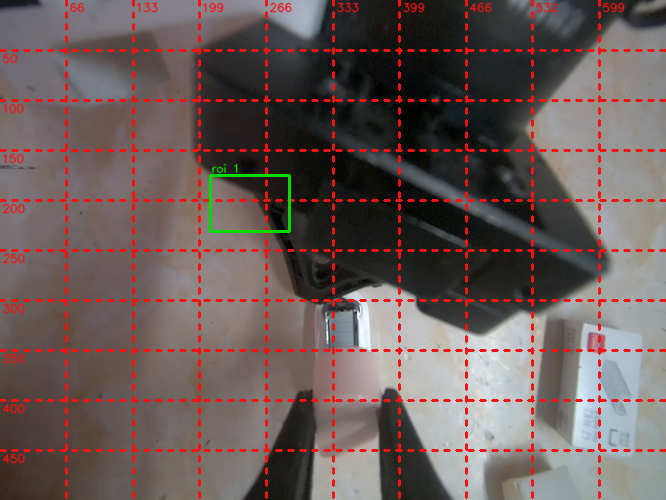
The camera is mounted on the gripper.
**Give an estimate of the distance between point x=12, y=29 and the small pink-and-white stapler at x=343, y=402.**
11.7 centimetres

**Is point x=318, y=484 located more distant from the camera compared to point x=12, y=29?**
Yes

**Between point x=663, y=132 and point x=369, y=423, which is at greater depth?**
Point x=663, y=132

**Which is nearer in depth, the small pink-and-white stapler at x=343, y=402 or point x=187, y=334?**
The small pink-and-white stapler at x=343, y=402

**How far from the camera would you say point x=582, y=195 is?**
14.9 centimetres

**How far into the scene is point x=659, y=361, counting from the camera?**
14.2 centimetres

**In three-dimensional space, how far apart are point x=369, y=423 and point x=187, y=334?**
10.6 centimetres

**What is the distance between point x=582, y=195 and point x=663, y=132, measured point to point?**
6.1 centimetres

